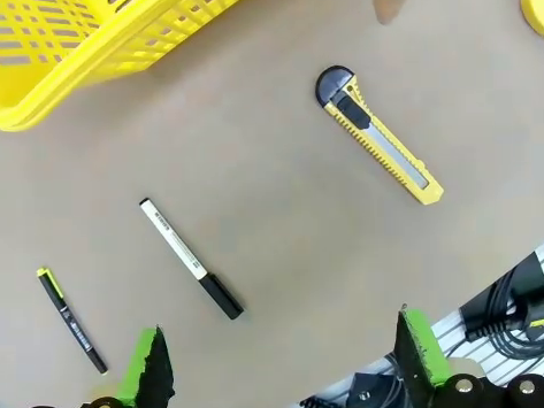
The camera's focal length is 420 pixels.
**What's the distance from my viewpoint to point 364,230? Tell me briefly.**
Judging by eye, point 364,230 is 36.2 cm from the camera.

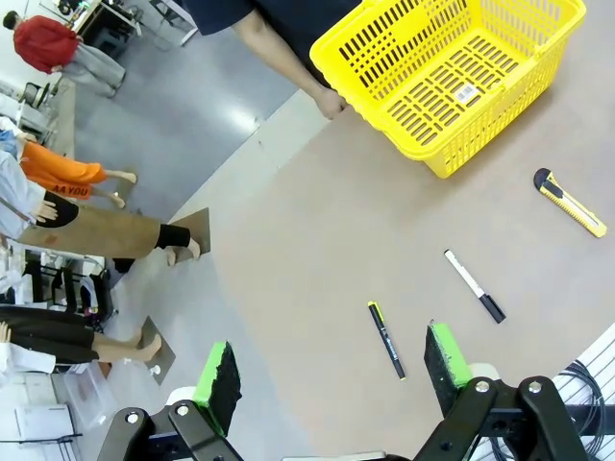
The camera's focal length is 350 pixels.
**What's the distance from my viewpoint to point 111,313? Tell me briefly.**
Judging by eye, point 111,313 is 236.3 cm from the camera.

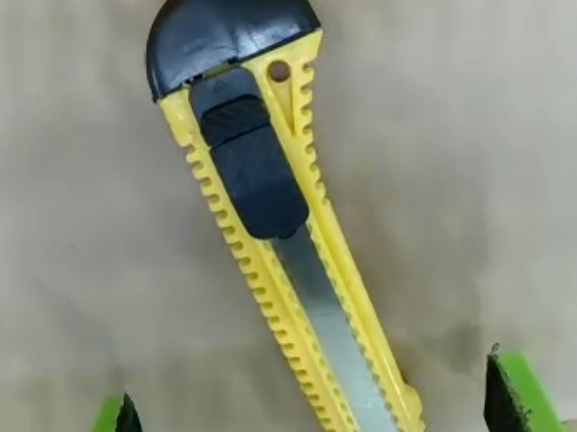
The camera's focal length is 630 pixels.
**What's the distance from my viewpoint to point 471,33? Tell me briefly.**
Judging by eye, point 471,33 is 13.0 cm from the camera.

